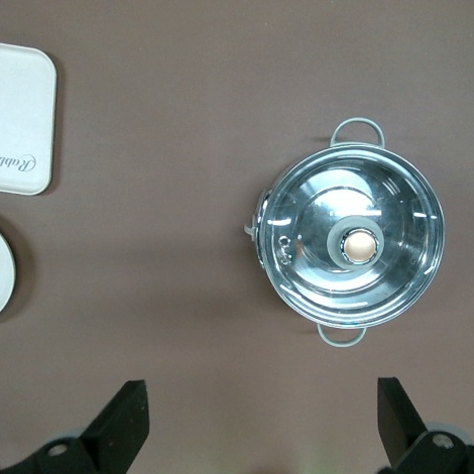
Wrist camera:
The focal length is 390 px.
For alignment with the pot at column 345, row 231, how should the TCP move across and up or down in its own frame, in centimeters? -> 8.1 cm right / 3.9 cm up
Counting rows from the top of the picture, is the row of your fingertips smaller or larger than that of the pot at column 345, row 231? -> larger
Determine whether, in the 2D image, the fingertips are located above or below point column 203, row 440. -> above
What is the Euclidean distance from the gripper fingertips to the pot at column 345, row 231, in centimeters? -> 32.4 cm
